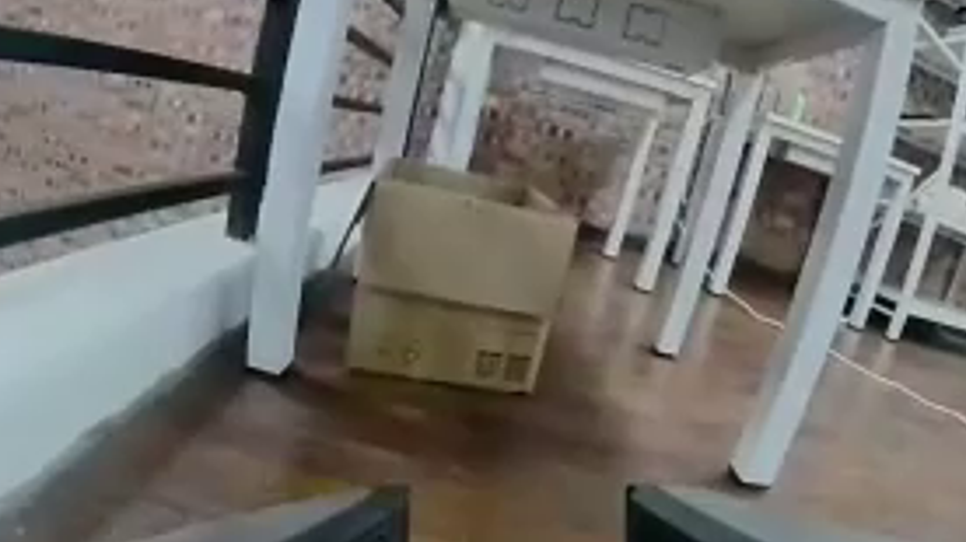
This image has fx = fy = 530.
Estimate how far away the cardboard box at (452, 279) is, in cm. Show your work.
True size ≈ 29.2 cm
Opposite edges: (357, 264), (561, 297)
Size in the image = sqrt((561 - 357)^2 + (297 - 264)^2) = 207 px
Depth = focal length * true size / size in the image = 530 * 29.2 / 207 = 74.8 cm
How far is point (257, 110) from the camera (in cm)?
87.5
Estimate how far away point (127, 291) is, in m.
0.589
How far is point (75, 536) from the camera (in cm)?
34.4
